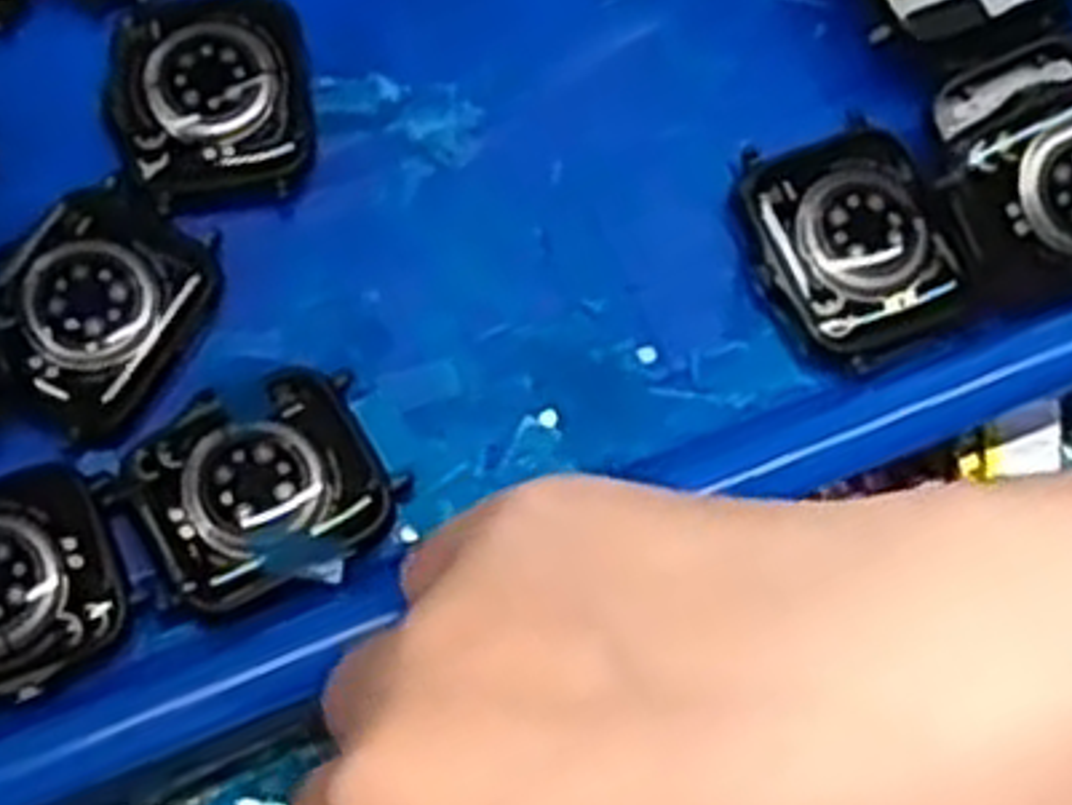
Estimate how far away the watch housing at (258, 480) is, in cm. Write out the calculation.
Opposite edges: (148, 553), (368, 439)
Physical size: about 4.3 cm
Size in the image = sqrt((368 - 148)^2 + (553 - 439)^2) = 248 px
Focal length: about 1690 px
Depth = focal length * physical size / size in the image = 1690 * 4.3 / 248 = 29.3 cm
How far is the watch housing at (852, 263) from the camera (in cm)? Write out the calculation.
Opposite edges: (794, 149), (879, 360)
Physical size: about 4.3 cm
Size in the image = sqrt((879 - 794)^2 + (360 - 149)^2) = 227 px
Depth = focal length * physical size / size in the image = 1690 * 4.3 / 227 = 32.0 cm
